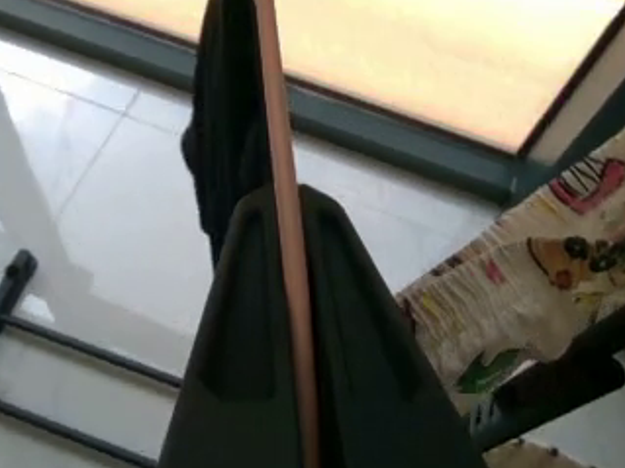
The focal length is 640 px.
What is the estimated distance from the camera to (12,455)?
879 mm

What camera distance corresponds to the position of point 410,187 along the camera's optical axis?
1144 millimetres

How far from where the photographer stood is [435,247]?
1.102m

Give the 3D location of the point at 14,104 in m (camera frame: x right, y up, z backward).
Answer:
(-0.551, 0.240, -1.110)

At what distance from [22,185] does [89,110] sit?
18.9cm

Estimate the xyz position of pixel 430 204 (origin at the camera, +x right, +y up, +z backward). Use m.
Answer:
(0.198, 0.051, -1.131)

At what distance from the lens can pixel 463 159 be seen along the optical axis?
3.808 feet

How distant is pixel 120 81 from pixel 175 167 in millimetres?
207

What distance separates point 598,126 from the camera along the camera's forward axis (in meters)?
0.914

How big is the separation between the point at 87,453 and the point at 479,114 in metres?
0.857

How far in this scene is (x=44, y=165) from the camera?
3.523 ft

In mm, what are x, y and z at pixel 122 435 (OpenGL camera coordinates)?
(-282, -299, -916)

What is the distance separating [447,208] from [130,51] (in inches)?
25.58

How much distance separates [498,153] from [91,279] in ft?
2.427

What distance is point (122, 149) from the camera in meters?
1.107

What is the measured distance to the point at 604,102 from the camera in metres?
0.884

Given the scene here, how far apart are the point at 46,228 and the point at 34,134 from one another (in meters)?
0.192

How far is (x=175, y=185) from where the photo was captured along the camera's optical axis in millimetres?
1096
